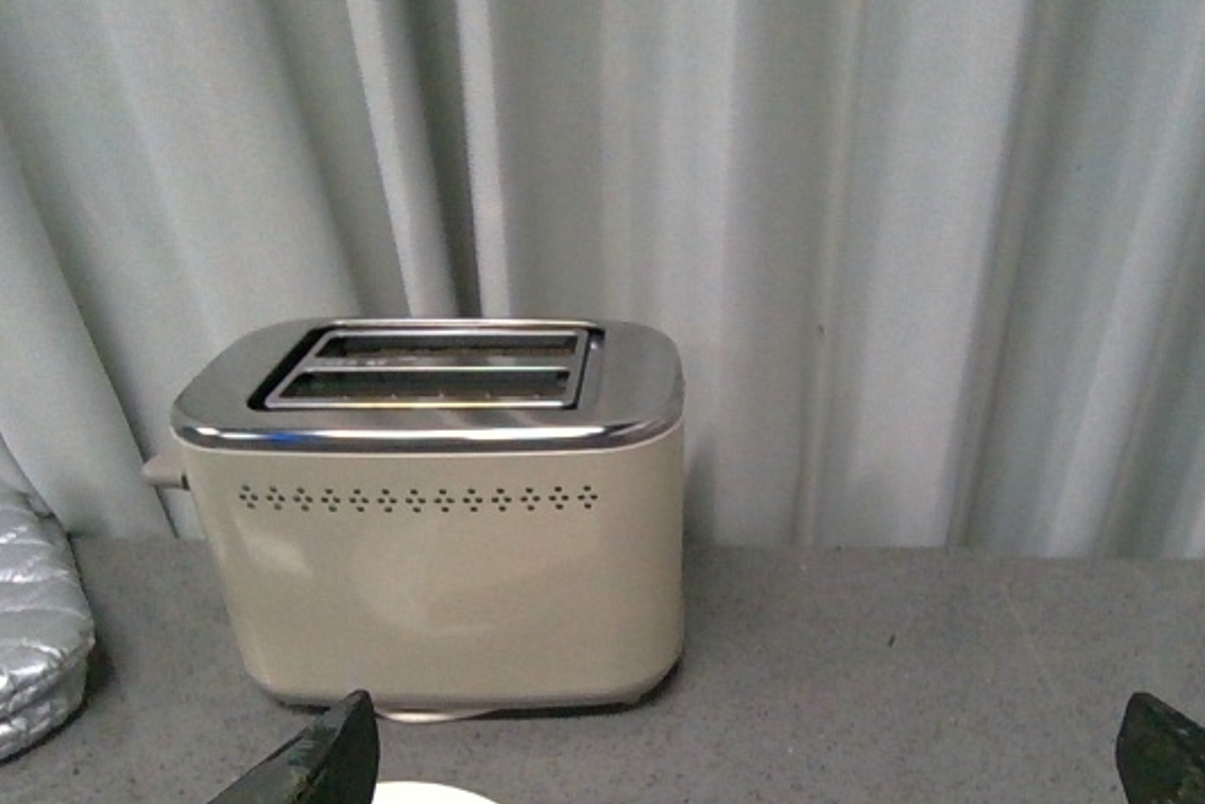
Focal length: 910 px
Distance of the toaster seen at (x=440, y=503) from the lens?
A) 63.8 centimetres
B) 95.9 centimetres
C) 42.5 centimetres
C) 42.5 centimetres

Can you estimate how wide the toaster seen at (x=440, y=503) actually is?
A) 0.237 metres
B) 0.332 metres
A) 0.237 metres

